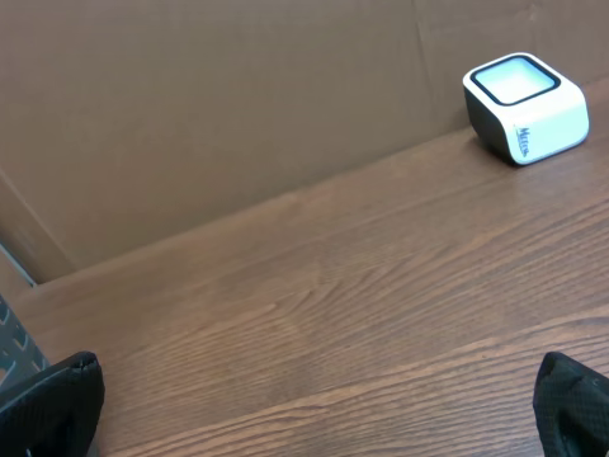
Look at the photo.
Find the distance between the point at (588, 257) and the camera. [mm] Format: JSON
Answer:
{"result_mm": 311}
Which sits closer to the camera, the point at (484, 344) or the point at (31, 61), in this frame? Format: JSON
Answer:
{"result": "point at (484, 344)"}
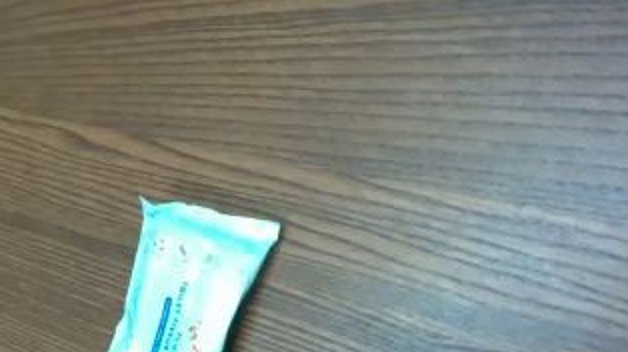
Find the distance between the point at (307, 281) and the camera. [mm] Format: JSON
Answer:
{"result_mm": 369}
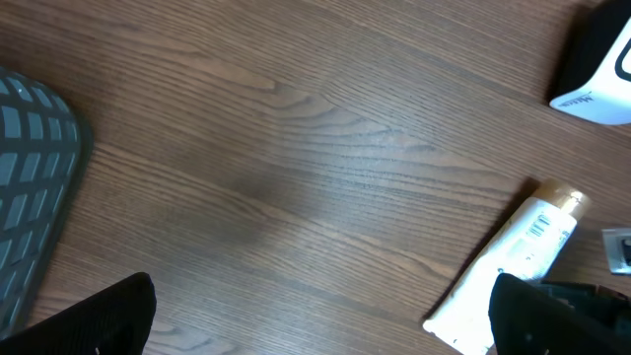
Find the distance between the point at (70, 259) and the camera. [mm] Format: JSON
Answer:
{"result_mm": 332}
